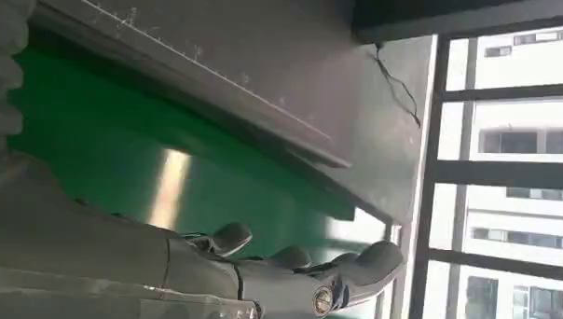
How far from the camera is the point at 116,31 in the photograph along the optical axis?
0.742 feet

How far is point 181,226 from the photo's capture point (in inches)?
13.72

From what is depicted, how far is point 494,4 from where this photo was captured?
366mm

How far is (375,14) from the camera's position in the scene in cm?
44.2

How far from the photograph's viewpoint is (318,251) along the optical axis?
540mm

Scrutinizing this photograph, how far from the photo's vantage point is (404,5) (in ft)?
1.38

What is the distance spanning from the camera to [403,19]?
0.42m

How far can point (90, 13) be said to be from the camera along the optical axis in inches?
8.43
